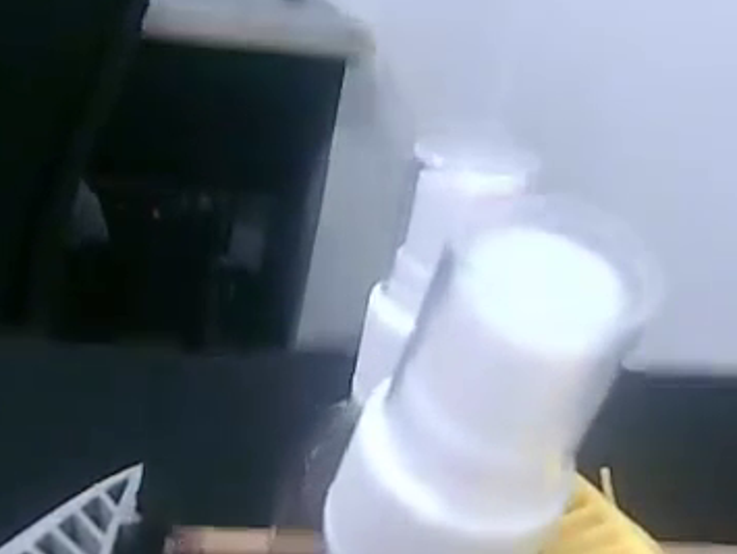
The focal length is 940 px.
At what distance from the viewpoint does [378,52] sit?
1713 mm

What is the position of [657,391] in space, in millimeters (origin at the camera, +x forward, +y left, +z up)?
(416, -121, -49)

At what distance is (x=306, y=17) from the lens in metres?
1.497

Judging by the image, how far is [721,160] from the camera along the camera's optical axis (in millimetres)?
1186

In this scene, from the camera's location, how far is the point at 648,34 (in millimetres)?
1343

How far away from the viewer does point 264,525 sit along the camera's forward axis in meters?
0.280

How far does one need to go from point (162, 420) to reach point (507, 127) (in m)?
1.459

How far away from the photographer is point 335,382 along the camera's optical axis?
1.185 ft

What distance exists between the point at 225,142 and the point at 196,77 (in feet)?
0.366

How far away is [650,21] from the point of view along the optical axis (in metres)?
1.340

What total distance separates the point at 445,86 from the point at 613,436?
1.421 meters

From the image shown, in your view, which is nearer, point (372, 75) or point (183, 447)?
point (183, 447)

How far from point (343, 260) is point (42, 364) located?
4.985ft

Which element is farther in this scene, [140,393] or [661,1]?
[661,1]

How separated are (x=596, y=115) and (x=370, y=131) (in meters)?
0.449

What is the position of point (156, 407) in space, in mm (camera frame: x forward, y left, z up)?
(322, 73, -46)

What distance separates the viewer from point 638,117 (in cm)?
135.2

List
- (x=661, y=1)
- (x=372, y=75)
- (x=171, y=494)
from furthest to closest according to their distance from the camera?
(x=372, y=75), (x=661, y=1), (x=171, y=494)

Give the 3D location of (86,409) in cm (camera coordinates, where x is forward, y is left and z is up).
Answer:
(31.1, 9.6, -4.5)

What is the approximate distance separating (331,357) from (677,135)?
1.001 metres

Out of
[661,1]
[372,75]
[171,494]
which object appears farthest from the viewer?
[372,75]

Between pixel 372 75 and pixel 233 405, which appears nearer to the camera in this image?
pixel 233 405

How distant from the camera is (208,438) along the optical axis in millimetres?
312
